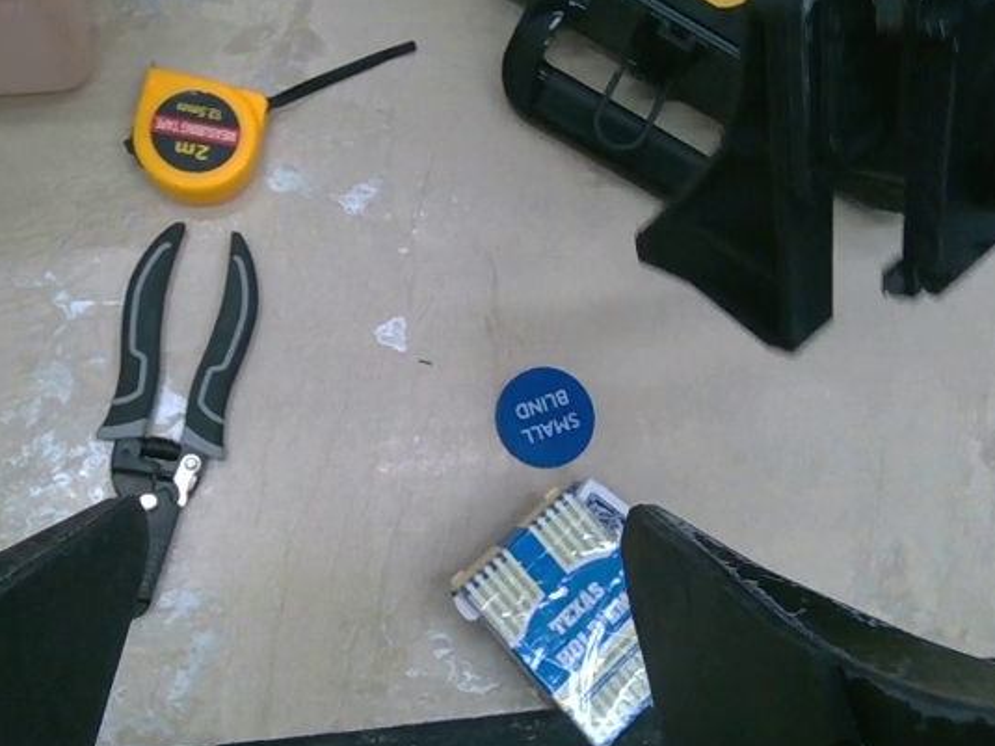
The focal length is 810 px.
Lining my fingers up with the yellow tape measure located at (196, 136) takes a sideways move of 0.097 m to the left.
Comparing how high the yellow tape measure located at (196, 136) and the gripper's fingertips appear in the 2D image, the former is higher.
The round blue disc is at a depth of 0.391 m.
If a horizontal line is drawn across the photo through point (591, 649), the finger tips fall above it.
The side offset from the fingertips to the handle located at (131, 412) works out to 0.122 m to the left.
